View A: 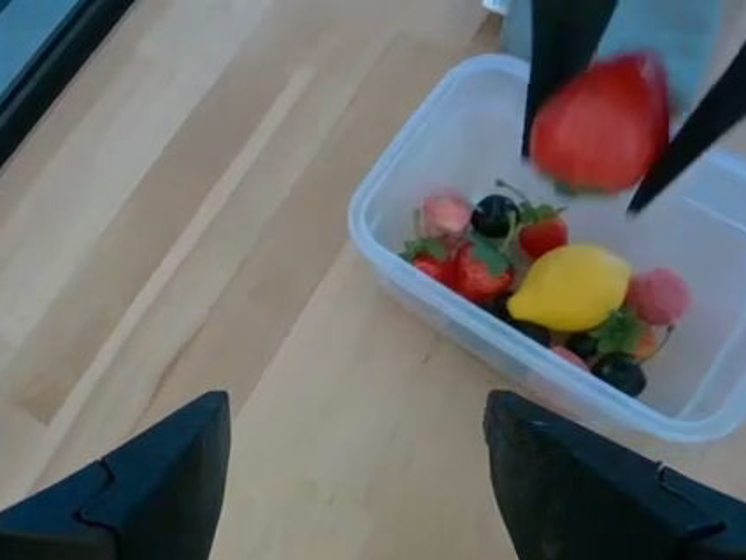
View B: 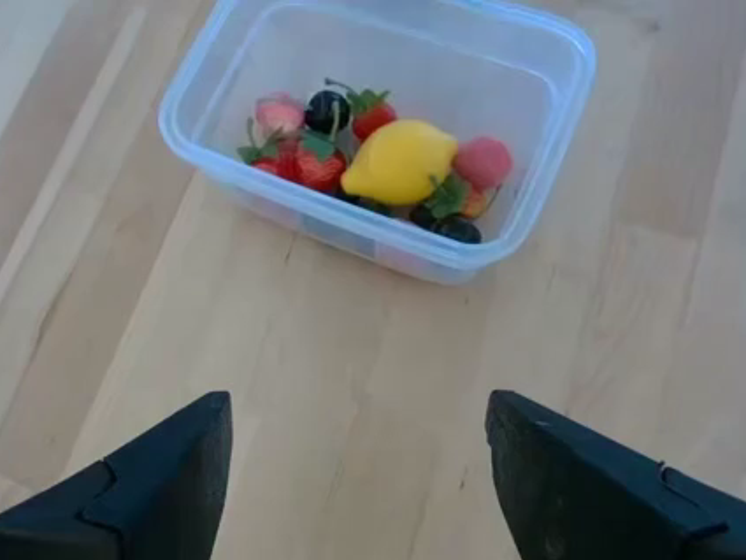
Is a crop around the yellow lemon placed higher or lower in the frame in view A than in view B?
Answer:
lower
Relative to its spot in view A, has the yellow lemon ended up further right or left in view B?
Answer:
left
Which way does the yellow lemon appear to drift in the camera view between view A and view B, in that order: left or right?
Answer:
left
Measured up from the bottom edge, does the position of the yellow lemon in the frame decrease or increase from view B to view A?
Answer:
decrease
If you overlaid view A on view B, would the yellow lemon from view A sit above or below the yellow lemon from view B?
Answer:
below
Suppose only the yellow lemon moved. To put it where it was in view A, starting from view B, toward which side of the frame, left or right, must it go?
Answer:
right
